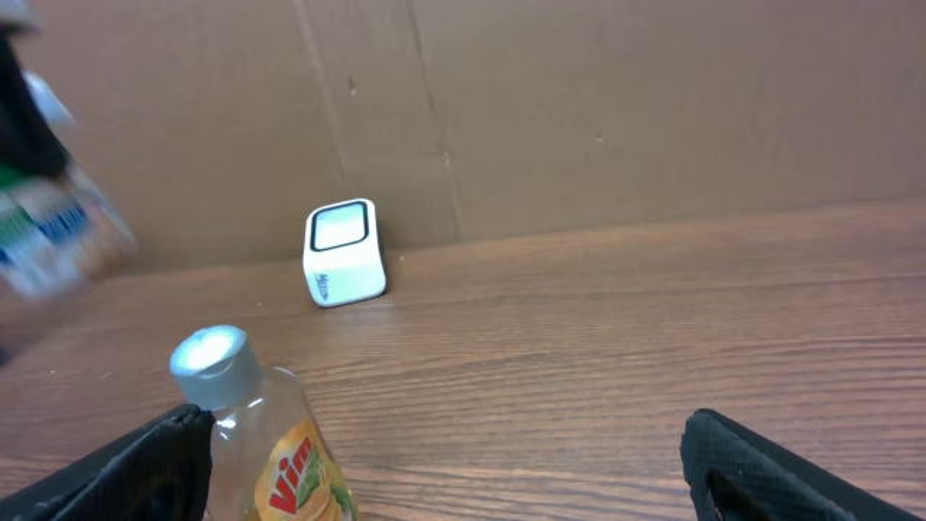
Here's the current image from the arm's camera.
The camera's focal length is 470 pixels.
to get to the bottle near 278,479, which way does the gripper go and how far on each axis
Left by 0.081 m, down by 0.104 m, forward by 0.075 m.
